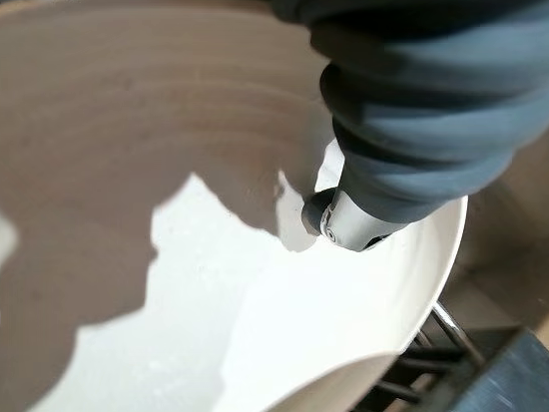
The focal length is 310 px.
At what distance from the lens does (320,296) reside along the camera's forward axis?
14.9cm

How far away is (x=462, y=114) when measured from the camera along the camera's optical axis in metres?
0.04

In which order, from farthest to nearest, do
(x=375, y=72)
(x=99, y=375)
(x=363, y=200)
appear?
1. (x=99, y=375)
2. (x=363, y=200)
3. (x=375, y=72)

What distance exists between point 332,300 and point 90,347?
0.10 m

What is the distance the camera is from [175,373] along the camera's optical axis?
0.401 ft

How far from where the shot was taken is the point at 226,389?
0.13 meters

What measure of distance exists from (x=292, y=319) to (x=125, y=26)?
0.13 meters

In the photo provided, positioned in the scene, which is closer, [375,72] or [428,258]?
[375,72]

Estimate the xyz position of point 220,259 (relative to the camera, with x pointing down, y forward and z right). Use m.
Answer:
(0.023, 0.130, -0.023)

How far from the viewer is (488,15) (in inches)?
1.41

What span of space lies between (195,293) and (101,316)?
3.5 cm

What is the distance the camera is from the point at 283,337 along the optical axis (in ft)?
0.46

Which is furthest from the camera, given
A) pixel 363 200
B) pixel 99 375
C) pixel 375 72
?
pixel 99 375

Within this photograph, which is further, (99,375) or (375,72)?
(99,375)

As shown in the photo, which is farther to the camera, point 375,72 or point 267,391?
point 267,391

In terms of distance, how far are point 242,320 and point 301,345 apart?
0.03 metres

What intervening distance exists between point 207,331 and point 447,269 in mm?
110

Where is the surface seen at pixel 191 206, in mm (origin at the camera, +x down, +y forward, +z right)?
(0, 112, -30)

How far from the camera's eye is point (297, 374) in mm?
141

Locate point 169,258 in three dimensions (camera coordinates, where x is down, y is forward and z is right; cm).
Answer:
(2.1, 12.2, -4.2)

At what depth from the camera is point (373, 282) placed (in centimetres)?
15.1

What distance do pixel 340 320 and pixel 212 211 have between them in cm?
8.4

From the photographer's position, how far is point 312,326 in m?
0.15
